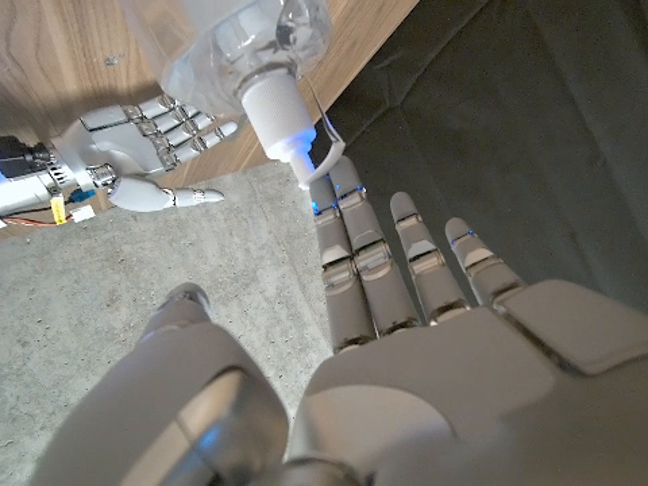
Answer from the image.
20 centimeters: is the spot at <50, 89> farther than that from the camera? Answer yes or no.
Yes

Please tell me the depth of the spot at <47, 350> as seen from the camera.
77.4 centimeters

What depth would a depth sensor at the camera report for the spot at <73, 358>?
78.8 centimeters

